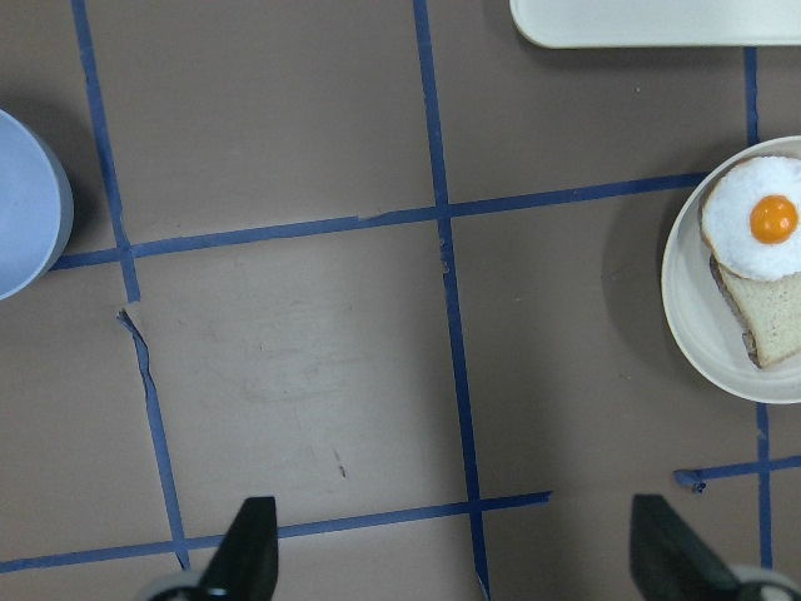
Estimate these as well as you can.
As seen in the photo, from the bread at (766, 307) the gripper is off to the left.
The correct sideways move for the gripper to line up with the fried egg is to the right.
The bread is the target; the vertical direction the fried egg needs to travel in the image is down.
